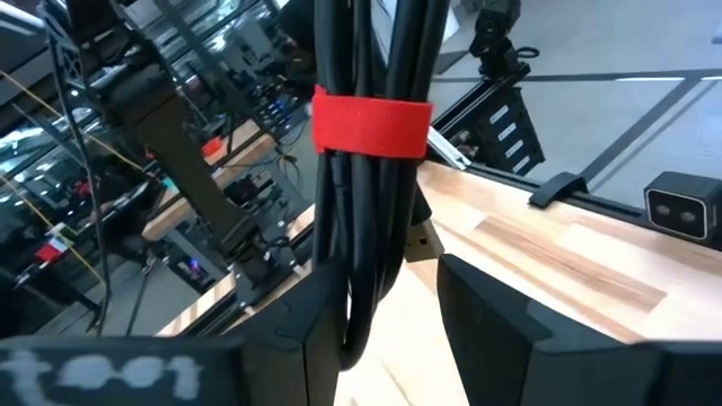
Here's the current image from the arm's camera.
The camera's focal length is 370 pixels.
Of the red strap at 372,122 and the surface at 571,44, which lies nearer to the camera? Answer in a sentence. In the depth comparison of the red strap at 372,122 and the surface at 571,44, the closer one is the red strap at 372,122.
The surface at 602,155 to the red strap at 372,122, how far? Answer in a sentence. Measured in 3D, the distance from the surface at 602,155 to the red strap at 372,122 is 1.999 metres.
Estimate depth: the surface at 577,363. Answer in a sentence. From the lens, the surface at 577,363 is about 0.049 metres away.
closer one? the surface at 324,387 / the surface at 231,167
Answer in a sentence. In the depth comparison of the surface at 324,387 and the surface at 231,167, the closer one is the surface at 324,387.
How far off is the surface at 602,155 from whoever took this picture? Answer in a sentence. By my estimate, the surface at 602,155 is 1.716 metres from the camera.
Give the depth of the surface at 607,79 relative to the camera. Answer in a sentence. The surface at 607,79 is at a depth of 2.163 metres.
Let me know the depth of the surface at 354,42. Answer in a sentence. The camera's distance to the surface at 354,42 comes out to 0.086 metres.
